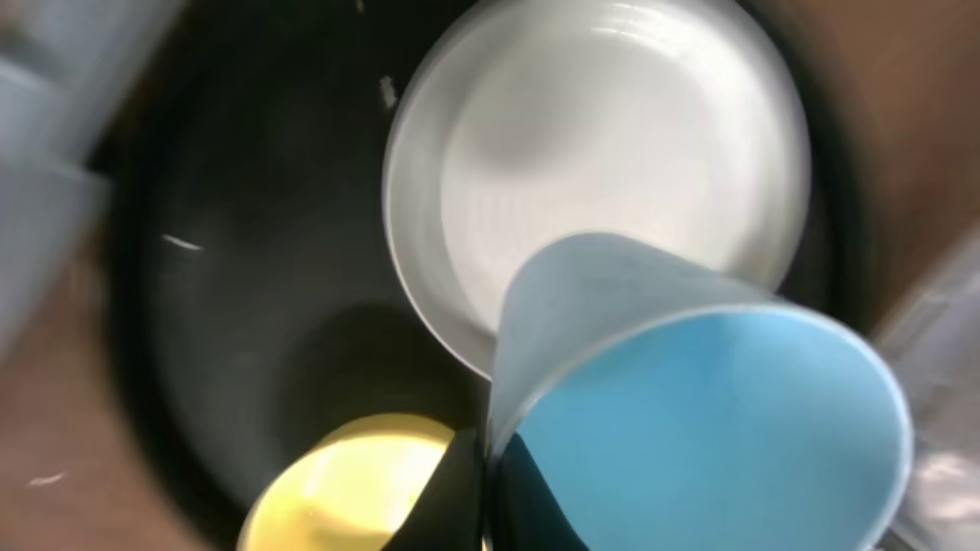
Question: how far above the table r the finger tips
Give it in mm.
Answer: Approx. 159 millimeters.

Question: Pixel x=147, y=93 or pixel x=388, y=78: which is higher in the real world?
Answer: Pixel x=147, y=93.

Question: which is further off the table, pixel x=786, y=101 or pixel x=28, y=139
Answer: Pixel x=28, y=139.

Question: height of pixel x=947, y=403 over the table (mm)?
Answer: Approx. 52 millimeters.

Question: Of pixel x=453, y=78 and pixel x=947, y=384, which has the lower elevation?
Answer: Pixel x=453, y=78.

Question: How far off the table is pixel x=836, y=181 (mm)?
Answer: Approx. 19 millimeters.

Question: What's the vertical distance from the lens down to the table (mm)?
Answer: Approx. 247 millimeters.

